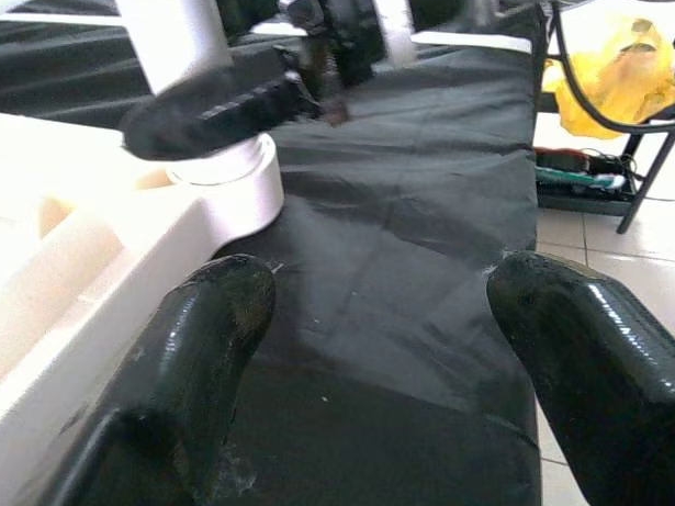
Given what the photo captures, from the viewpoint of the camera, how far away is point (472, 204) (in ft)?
0.83

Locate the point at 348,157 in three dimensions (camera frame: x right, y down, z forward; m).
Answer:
(0.008, -0.065, 0.305)

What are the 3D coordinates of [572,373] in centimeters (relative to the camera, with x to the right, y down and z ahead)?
(3.7, 1.9, 7.0)

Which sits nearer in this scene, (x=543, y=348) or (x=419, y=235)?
(x=543, y=348)

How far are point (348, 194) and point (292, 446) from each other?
0.504ft

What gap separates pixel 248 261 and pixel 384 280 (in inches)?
5.12

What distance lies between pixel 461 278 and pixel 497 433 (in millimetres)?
75

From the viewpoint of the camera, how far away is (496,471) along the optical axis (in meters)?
0.15

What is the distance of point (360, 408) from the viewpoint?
0.17 m

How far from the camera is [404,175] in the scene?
0.28 metres

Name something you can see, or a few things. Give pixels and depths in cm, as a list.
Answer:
- leg socket (236, 180): 22.5 cm
- yellow bag (632, 65): 80.3 cm

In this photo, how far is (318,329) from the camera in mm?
203

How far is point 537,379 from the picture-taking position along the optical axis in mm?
81

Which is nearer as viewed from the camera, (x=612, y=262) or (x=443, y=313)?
(x=443, y=313)

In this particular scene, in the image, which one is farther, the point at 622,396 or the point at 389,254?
the point at 389,254

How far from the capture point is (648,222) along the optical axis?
3.179 ft

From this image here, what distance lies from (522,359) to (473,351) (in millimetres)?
102

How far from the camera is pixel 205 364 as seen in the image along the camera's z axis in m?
0.07
